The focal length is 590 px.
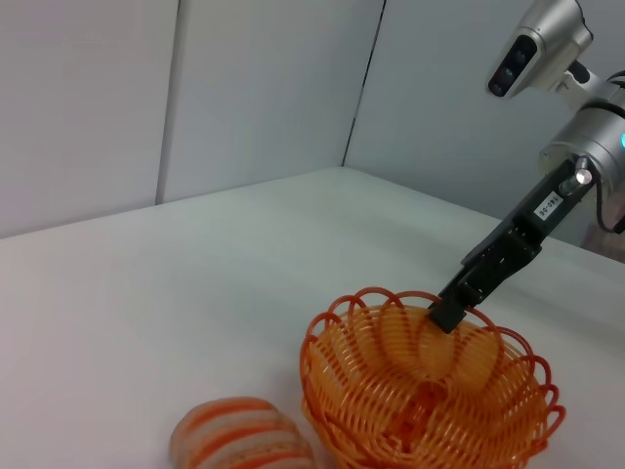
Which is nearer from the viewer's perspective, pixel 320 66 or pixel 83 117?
pixel 83 117

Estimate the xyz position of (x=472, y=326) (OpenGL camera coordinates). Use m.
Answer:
(0.108, -0.058, -0.387)

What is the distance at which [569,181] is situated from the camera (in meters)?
0.373

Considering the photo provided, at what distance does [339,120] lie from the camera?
848 millimetres

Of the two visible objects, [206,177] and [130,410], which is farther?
[206,177]

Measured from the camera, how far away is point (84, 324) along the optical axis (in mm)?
369

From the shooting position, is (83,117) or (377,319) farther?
(83,117)

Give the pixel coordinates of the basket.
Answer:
[430, 392]

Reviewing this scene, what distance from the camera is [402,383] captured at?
35.9cm

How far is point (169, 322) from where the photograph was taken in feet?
1.287

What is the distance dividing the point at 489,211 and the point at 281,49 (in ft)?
1.236

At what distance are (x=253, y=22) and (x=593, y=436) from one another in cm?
47.3

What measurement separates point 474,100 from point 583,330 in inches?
15.50

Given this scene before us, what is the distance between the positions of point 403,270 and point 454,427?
0.248 m

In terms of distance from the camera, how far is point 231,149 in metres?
0.656

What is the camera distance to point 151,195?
0.574 m

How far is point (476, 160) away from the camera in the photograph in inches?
32.74

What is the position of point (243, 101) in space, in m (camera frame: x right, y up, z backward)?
(-0.067, 0.147, -0.640)
